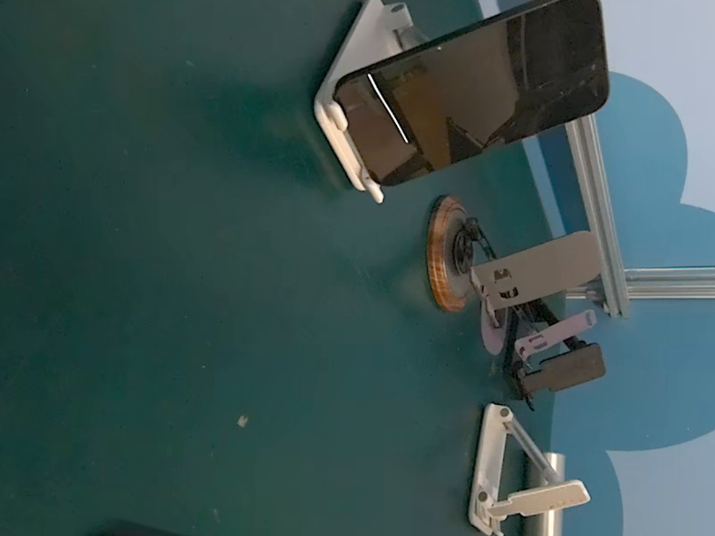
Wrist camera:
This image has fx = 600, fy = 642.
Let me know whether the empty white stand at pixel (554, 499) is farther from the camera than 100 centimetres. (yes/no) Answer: No.
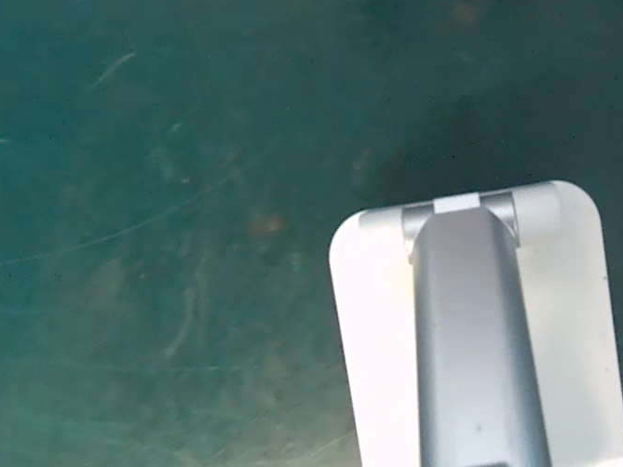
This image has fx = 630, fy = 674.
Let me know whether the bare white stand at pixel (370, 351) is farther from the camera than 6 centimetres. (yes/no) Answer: Yes.
